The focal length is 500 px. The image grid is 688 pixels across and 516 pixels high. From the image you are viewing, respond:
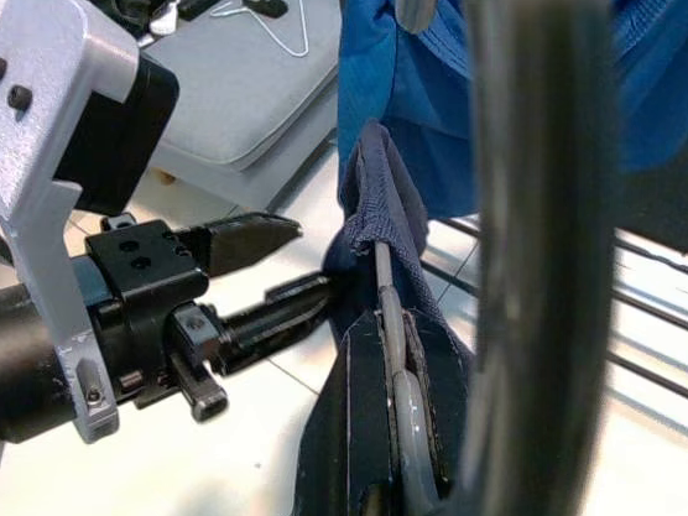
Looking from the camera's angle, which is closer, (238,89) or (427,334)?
(427,334)

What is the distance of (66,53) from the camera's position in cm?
11.2

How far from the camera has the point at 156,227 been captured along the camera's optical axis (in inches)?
7.29

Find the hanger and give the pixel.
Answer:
(392, 326)

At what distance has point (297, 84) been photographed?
34.08 inches

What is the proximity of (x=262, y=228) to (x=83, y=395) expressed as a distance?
0.112 m

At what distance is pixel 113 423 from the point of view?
167 millimetres

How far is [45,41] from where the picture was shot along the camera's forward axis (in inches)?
4.56

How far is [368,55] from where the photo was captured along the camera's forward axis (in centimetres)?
32.0

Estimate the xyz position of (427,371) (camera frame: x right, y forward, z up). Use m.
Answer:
(0.013, 0.076, -0.017)

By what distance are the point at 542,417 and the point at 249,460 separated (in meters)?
0.875

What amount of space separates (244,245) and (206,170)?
2.161ft

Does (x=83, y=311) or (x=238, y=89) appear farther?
(x=238, y=89)

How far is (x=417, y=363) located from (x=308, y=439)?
21mm

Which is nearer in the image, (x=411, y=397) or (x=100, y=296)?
(x=411, y=397)

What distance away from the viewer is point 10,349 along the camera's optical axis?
0.148 metres

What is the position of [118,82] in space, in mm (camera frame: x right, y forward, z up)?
(-53, 117, 41)

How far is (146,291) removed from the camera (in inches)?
6.40
